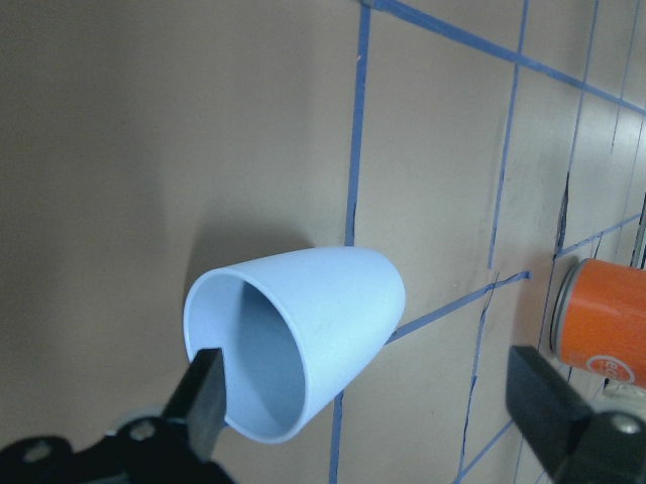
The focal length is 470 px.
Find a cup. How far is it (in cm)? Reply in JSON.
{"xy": [299, 320], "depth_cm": 19.2}
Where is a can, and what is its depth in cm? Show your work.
Position in the image: (598, 337)
Endpoints: (594, 372), (618, 265)
Size in pixels = sqrt((618 - 594)^2 + (372 - 265)^2) = 110 px
True size ≈ 17.3 cm
Depth = focal length * true size / size in pixels = 470 * 17.3 / 110 = 73.9 cm
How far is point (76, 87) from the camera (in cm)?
17.9
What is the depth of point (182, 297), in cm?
23.1
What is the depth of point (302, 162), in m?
0.274
